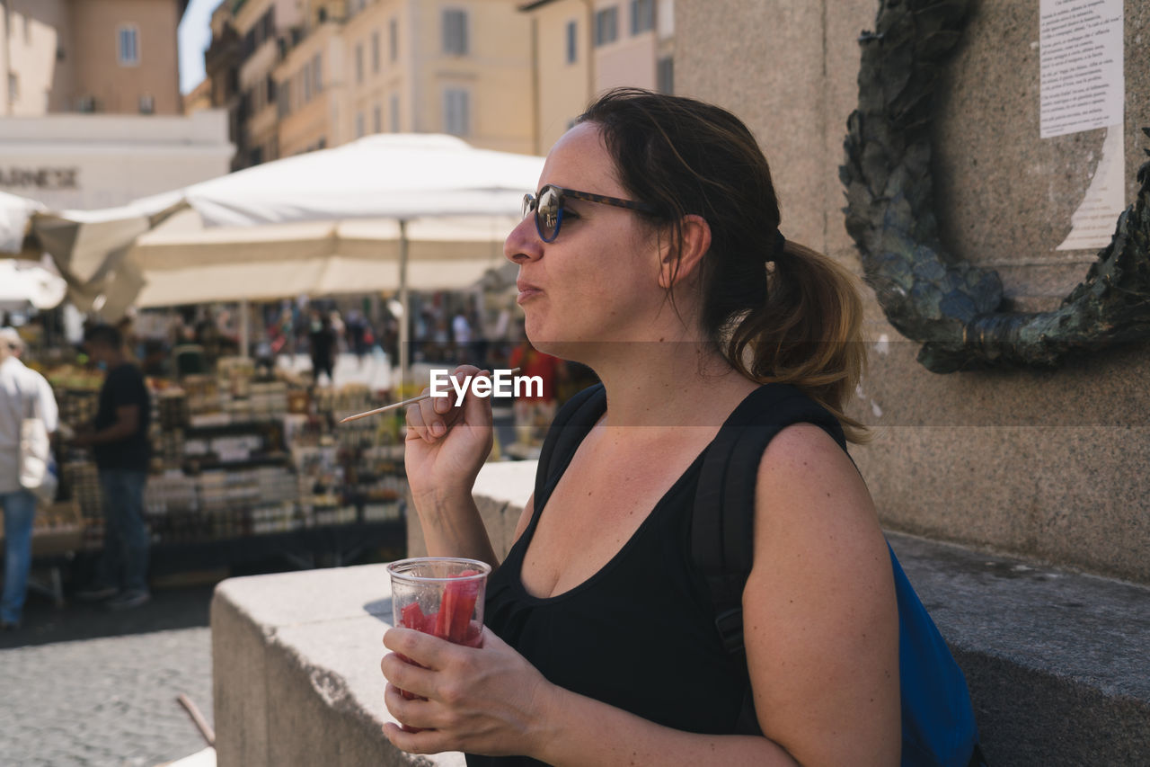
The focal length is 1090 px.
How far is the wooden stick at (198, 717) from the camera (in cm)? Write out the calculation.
Endpoints: (179, 693), (215, 745)
Actual size ≈ 23.7 cm
Size in pixels = √((215 - 179)² + (745 - 693)²) = 63 px
Depth = focal length · actual size / size in pixels = 1090 · 23.7 / 63 = 410.0 cm
